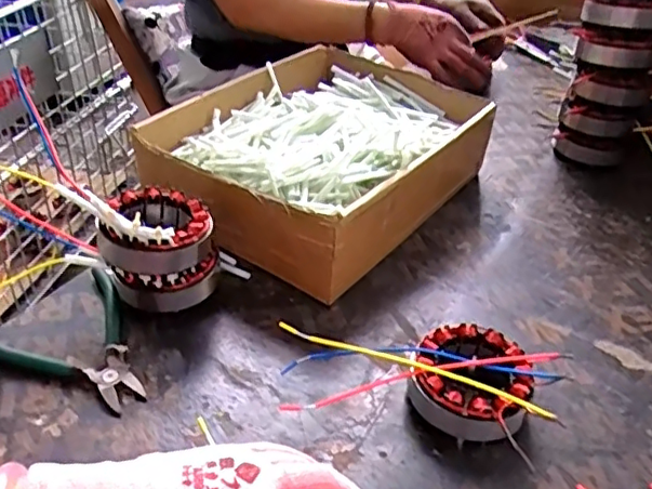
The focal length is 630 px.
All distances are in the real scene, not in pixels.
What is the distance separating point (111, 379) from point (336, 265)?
0.193 meters

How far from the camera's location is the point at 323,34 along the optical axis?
1.083 metres

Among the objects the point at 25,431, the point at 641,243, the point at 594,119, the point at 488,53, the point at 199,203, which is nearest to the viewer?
the point at 25,431

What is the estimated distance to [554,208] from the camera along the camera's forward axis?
690mm

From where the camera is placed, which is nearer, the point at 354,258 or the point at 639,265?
the point at 354,258

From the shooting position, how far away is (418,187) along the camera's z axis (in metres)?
0.583

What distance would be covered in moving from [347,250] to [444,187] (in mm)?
175

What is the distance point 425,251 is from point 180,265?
0.246m

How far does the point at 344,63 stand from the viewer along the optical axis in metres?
0.784

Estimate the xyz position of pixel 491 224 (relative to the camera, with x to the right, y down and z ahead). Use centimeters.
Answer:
(17.1, -2.1, 65.4)

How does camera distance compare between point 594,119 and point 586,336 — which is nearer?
point 586,336

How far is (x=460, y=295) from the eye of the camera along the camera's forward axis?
1.848ft

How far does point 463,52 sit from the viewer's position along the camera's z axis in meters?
0.882

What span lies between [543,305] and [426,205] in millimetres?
149

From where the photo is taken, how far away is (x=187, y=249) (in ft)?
1.563

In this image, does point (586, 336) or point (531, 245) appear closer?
point (586, 336)

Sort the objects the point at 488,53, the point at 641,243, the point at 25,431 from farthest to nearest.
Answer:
the point at 488,53 > the point at 641,243 > the point at 25,431

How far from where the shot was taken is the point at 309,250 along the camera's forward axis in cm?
50.7

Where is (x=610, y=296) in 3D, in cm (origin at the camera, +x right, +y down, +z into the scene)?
(26.0, 4.8, 57.9)

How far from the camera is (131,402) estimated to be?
1.480 ft

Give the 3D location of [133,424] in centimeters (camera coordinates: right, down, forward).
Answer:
(-13.3, 12.4, 43.8)

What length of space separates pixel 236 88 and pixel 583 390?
17.23 inches

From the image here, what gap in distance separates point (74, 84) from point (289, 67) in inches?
29.50
